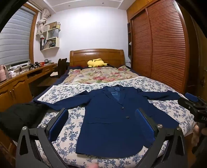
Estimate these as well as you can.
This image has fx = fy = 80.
### Figure out the length of the yellow plush toy at (96, 63). [m]
0.407

### What's the range from the camera to the floral quilt at (98, 75) (m)?
1.427

### For the yellow plush toy at (96, 63) and the blue-flowered bed sheet at (168, 107), which is farther from the camera?
yellow plush toy

### Distance of the blue-flowered bed sheet at (168, 107) relative to the floral quilt at (98, 75) (m)?
1.201

### Report the depth value at the navy blue suit jacket at (108, 116). [m]
0.423

